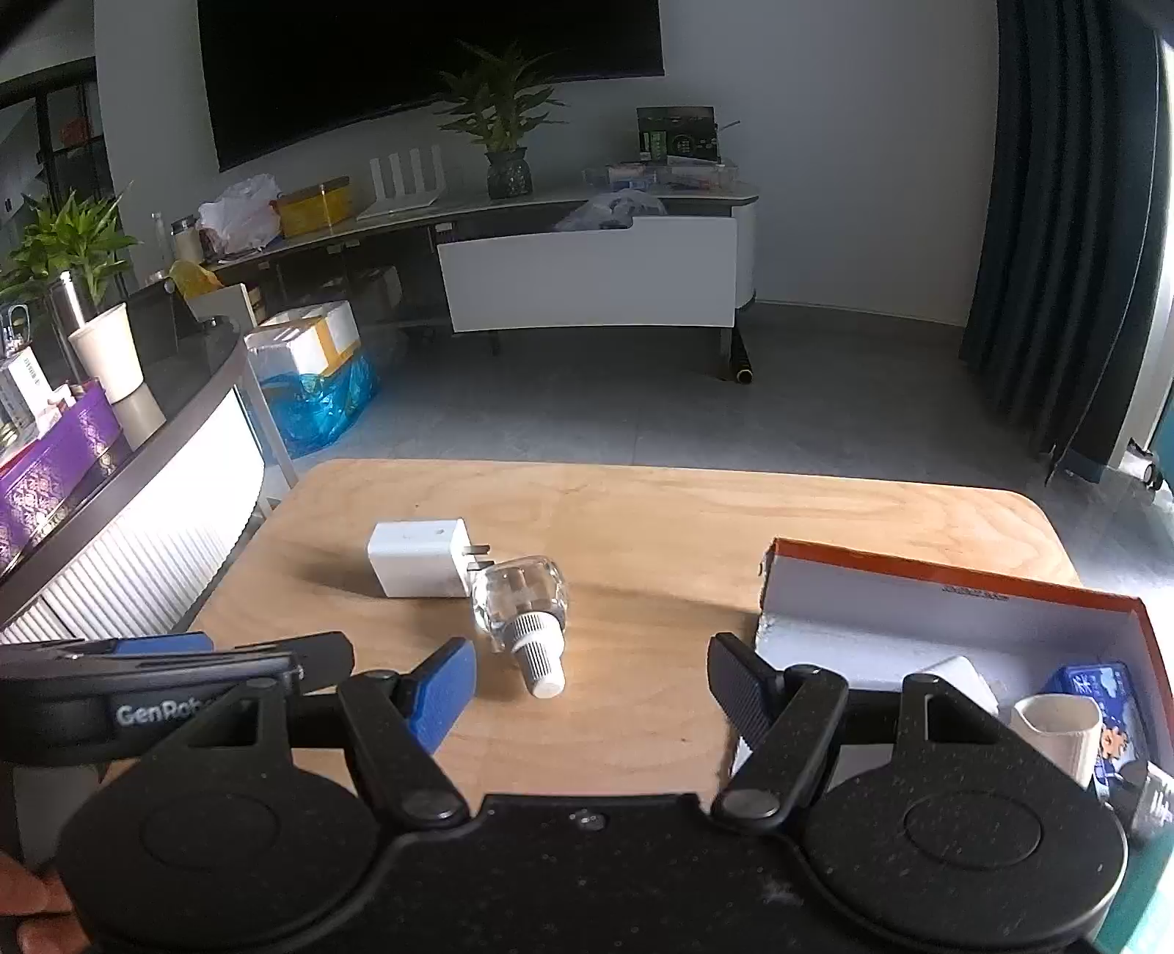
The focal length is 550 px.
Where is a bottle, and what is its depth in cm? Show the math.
Pixel: (519, 597)
Endpoints: (489, 637), (565, 621)
Apparent size = √((565 - 489)² + (637 - 621)²) = 78 px
True size ≈ 3.4 cm
Distance = focal length × true size / apparent size = 550 × 3.4 / 78 = 24.0 cm
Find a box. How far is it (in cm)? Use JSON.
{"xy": [312, 339], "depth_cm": 97.8}
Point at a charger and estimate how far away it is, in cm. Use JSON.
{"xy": [417, 558], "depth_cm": 25.5}
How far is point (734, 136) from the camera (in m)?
1.02
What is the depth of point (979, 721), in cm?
6.7
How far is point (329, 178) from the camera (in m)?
1.15
